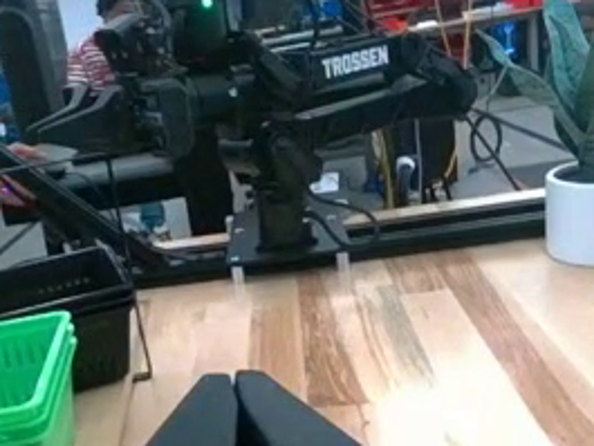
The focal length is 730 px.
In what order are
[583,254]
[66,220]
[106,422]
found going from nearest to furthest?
[106,422] → [583,254] → [66,220]

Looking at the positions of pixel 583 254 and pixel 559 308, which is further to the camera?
pixel 583 254

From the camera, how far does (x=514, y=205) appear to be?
79.6cm

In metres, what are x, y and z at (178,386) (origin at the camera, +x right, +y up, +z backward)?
(-0.085, -0.117, -0.507)

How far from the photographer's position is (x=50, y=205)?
788 mm

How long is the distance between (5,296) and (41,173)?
0.26 meters

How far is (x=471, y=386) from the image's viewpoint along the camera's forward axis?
0.47 meters

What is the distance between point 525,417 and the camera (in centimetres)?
43.4

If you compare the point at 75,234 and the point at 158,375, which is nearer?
the point at 158,375

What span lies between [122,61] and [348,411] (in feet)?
1.10

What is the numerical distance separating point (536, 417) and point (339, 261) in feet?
1.03

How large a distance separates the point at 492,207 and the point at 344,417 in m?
0.41

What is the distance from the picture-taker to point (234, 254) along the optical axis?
0.74m

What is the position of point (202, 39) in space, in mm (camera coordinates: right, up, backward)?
(-84, 159, -639)

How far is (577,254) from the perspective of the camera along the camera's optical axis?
2.183 ft

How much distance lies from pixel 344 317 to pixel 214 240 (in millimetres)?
251

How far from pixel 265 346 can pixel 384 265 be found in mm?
185

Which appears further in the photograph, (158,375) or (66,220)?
(66,220)

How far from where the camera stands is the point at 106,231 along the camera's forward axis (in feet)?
2.58

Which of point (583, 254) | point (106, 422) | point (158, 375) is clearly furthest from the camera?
point (583, 254)

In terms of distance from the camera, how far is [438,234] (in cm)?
74.1

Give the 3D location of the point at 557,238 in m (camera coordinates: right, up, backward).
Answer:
(0.222, -0.016, -0.683)

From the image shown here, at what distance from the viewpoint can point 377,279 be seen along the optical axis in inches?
26.47
